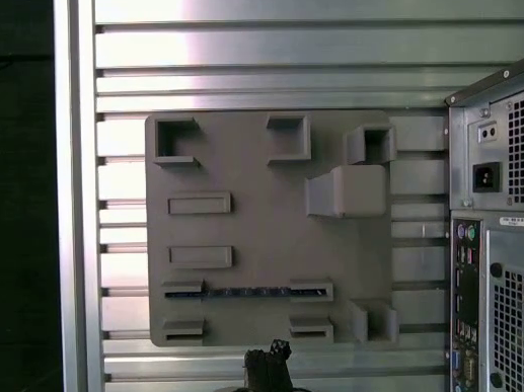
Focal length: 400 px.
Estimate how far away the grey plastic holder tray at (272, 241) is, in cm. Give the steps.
True span ≈ 21.6 cm
Opposite edges: (148, 229), (390, 226)
Span in pixels = sqrt((390 - 148)^2 + (229 - 226)^2) = 242 px
Distance = focal length * true span / span in pixels = 400 * 21.6 / 242 = 35.7 cm
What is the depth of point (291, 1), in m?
0.359
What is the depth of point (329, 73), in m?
0.361
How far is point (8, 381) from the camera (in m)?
1.179
